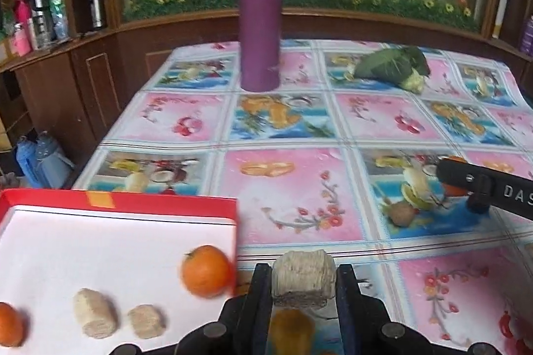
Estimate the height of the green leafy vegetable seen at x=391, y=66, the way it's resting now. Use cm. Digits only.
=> 5.3
